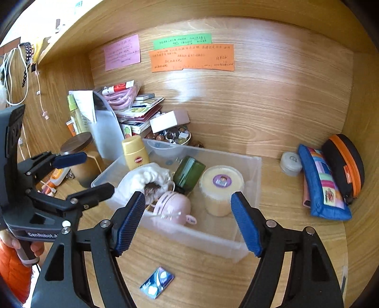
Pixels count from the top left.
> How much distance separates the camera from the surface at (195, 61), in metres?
0.283 metres
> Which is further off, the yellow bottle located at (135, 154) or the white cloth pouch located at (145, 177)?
the yellow bottle
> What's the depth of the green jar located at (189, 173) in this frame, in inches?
9.4 inches
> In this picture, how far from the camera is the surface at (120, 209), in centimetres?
8.5 centimetres
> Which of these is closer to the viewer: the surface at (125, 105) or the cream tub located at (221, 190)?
the cream tub located at (221, 190)
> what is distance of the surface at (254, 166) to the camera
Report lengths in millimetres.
242 millimetres
